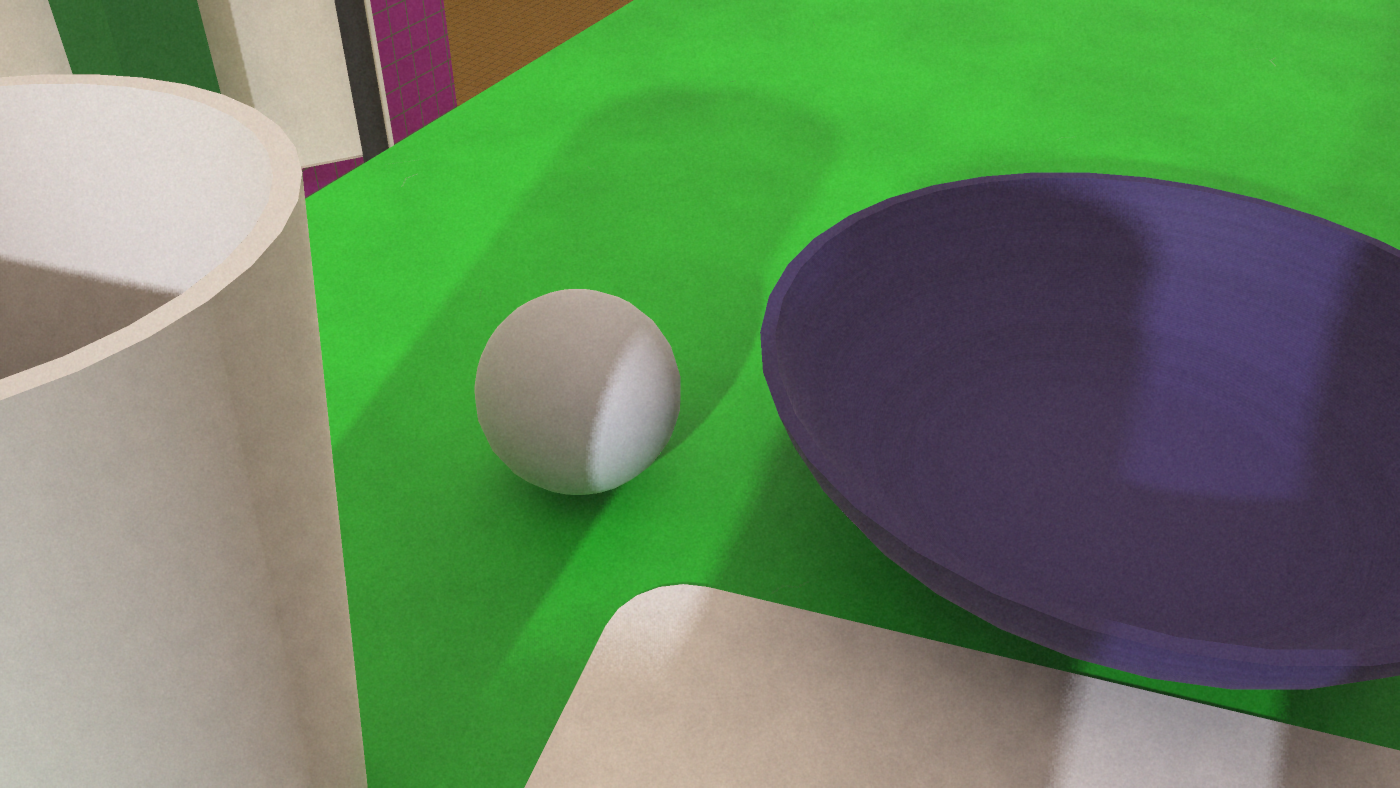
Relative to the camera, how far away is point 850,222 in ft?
0.880

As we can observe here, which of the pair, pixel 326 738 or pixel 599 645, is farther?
pixel 599 645

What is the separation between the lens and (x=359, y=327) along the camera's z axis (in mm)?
303

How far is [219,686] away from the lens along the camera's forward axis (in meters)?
0.131

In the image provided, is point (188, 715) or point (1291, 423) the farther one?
point (1291, 423)

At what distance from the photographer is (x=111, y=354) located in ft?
0.327

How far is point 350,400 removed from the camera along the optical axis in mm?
279

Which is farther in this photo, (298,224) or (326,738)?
(326,738)

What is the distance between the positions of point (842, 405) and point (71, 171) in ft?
0.498

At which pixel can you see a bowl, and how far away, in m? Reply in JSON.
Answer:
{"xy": [1113, 418], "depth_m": 0.266}

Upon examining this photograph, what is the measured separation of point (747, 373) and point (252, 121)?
0.544 ft

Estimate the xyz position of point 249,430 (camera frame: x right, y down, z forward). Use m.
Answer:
(-0.045, 0.004, 0.119)

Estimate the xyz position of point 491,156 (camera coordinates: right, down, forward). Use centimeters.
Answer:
(-6.8, -7.7, 38.2)

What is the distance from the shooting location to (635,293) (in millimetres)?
317

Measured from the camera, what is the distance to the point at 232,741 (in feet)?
0.451

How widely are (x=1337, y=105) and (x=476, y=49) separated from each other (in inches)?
104.60

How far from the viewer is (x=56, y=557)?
10.7 centimetres

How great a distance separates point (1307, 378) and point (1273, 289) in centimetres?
2.3
